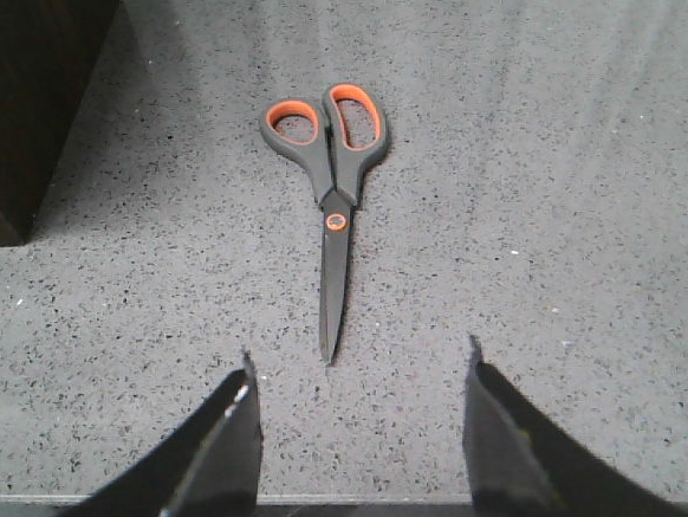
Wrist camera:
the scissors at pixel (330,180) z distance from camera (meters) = 0.327
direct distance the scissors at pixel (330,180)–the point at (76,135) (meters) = 0.166
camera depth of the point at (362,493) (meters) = 0.236
